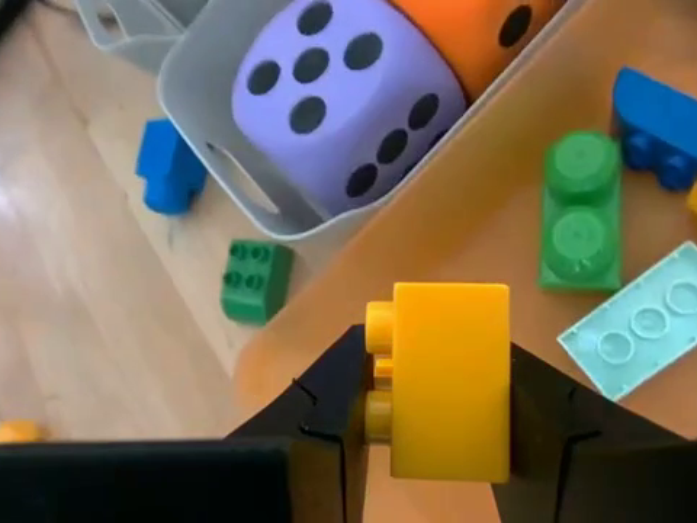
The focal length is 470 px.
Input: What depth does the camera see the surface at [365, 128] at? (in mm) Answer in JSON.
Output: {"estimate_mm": 178}
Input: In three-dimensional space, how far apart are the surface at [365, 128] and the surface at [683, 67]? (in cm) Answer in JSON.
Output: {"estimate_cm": 14.4}
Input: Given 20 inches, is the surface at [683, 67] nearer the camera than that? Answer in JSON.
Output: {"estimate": true}
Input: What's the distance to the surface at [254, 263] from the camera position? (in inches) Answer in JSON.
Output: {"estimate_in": 10.5}
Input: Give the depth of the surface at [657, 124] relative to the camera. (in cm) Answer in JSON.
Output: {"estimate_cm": 17.2}
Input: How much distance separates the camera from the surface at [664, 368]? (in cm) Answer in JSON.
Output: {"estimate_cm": 18.0}
